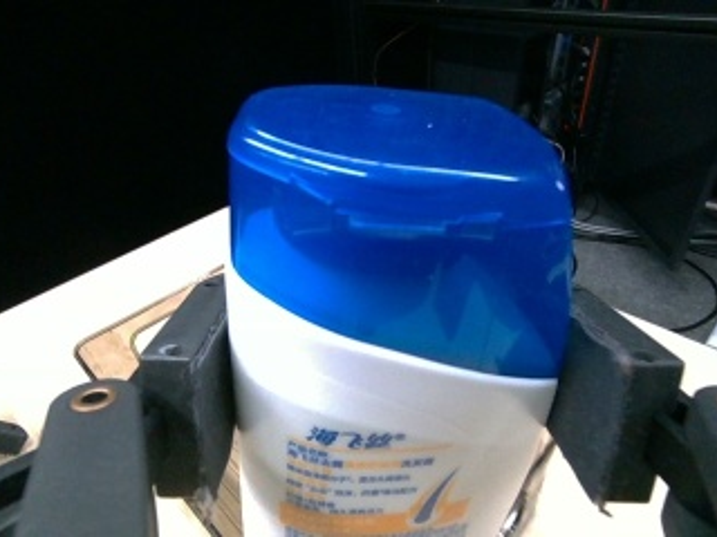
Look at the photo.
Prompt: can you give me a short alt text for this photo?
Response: a robot gripper holding a white shampoo bottle with a shiny blue cap.

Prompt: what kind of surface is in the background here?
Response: there's a pale tabletop with a wooden board-like item on it, and a dark area with cables behind.

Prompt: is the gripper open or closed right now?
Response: it's closed around the item between its jaws, so the jaws are still well apart.

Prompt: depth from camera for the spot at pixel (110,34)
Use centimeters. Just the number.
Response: 76.3

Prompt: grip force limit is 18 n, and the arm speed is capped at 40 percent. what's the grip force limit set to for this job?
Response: 18 n

